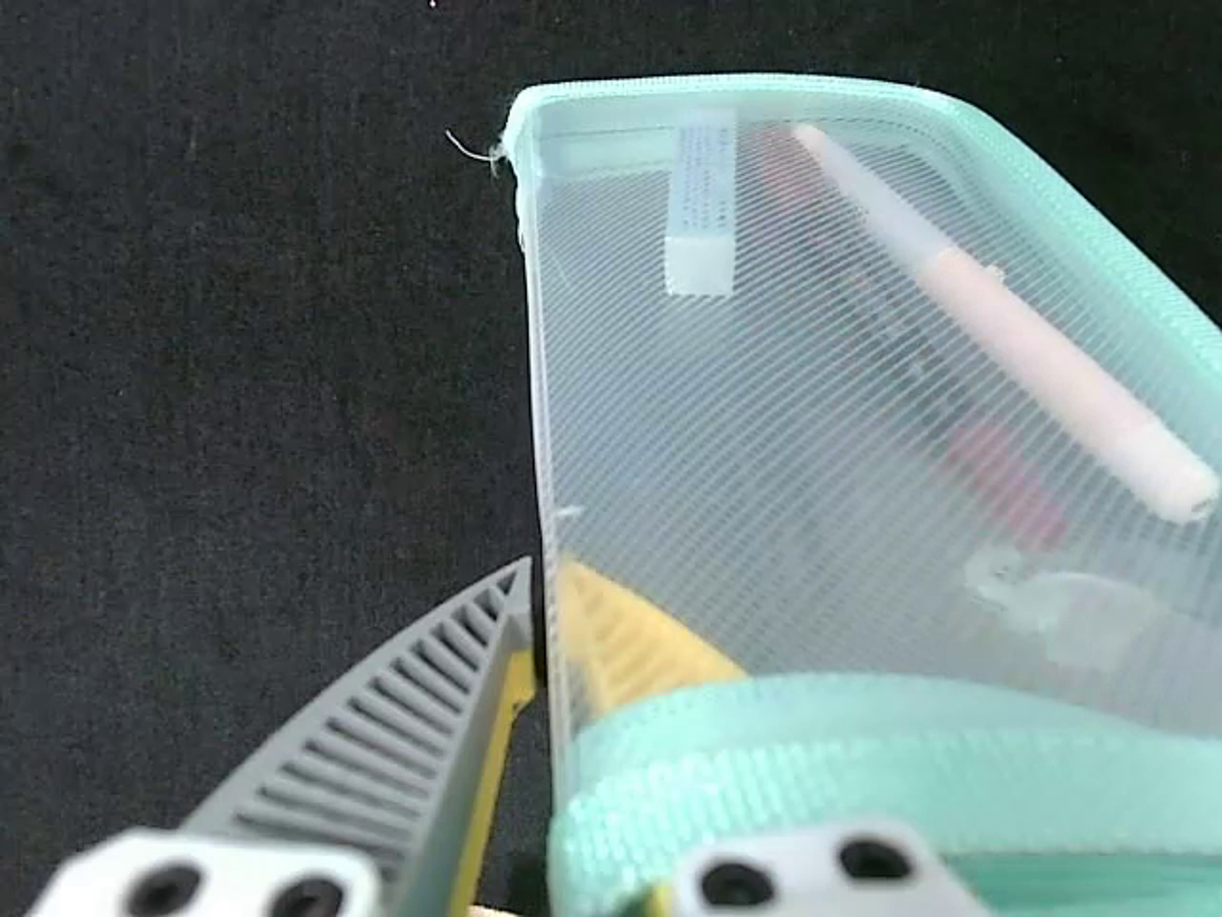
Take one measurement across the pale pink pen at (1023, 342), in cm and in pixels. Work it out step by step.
Actual size ≈ 13.4 cm
Endpoints: (792, 129), (1207, 513)
Size in pixels = √((1207 − 792)² + (513 − 129)²) = 565 px
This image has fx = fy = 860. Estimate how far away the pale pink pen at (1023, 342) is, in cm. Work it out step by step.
Depth = focal length × actual size ÷ size in pixels = 860 × 13.4 ÷ 565 = 20.4 cm
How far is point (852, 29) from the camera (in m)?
0.25
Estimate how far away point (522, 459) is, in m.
0.26
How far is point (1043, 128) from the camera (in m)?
0.25
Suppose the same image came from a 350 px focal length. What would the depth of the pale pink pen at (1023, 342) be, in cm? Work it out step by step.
Depth = focal length × actual size ÷ size in pixels = 350 × 13.4 ÷ 565 = 8.3 cm
